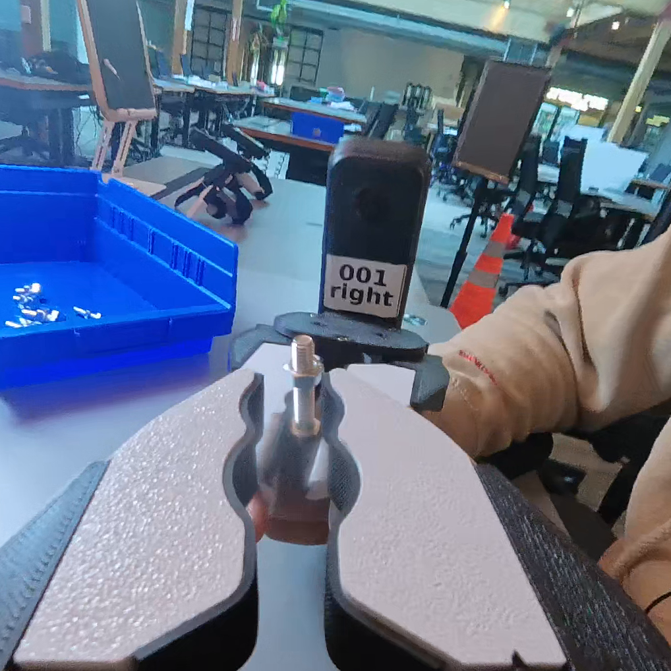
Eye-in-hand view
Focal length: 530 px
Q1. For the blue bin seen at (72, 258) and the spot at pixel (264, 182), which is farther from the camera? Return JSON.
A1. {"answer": "spot at pixel (264, 182)"}

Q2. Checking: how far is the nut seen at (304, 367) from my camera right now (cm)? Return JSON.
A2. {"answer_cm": 15.1}

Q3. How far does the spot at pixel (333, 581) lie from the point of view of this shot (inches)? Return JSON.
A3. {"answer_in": 2.7}

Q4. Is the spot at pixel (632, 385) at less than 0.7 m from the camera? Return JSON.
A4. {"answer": true}

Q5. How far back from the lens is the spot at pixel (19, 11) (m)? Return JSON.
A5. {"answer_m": 4.919}

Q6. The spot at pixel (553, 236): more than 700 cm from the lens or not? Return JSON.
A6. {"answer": false}

